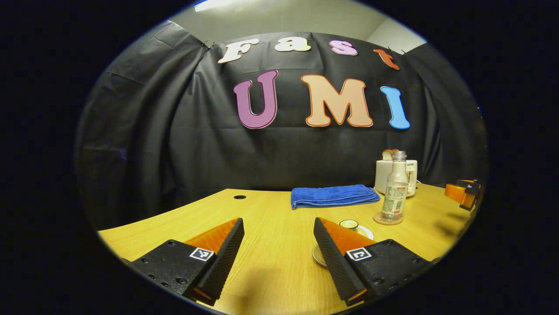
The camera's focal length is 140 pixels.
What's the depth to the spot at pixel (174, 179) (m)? 0.535 m.
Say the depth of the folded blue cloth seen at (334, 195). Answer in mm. Maybe 491 mm.
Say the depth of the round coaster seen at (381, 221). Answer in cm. Maybe 24.0 cm.
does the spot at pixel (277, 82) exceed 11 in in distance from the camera yes
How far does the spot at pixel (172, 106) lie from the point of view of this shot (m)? 0.499 m.
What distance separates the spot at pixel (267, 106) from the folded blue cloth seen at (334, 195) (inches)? Roughly 20.1 in.
